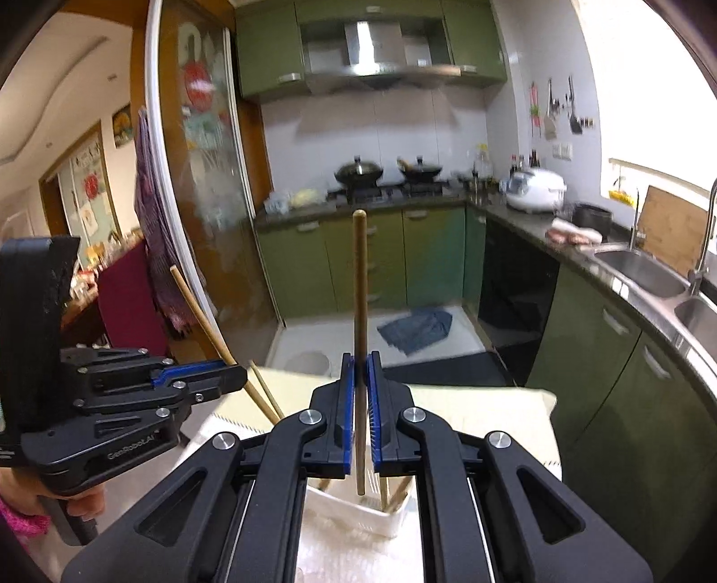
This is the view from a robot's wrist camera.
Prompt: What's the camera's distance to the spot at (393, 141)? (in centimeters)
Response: 181.1 centimeters.

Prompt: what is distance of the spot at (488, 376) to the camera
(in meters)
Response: 1.304 meters.

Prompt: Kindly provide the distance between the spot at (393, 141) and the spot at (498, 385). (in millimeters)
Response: 1761 millimeters.

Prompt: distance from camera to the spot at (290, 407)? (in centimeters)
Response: 46.4 centimeters.

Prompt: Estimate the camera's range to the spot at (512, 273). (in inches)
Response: 43.2 inches.

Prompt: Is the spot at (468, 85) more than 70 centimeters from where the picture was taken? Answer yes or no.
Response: Yes.

